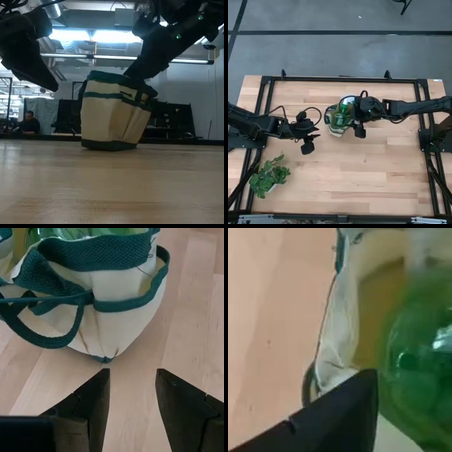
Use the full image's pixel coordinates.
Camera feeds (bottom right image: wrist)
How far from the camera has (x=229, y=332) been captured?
293mm

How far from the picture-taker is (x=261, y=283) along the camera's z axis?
12.23 inches

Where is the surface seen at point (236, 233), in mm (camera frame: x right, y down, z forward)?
(-80, -86, 338)

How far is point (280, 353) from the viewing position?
0.919ft

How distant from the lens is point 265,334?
0.948 ft

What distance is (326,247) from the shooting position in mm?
322

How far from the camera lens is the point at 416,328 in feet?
0.43

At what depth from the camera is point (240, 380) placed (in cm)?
27.5

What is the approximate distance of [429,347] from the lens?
12.6cm

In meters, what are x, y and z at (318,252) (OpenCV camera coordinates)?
(-0.015, -0.070, 0.320)

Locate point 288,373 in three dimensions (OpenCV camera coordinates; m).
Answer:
(-0.031, 0.021, 0.272)

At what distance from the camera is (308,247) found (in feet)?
1.06
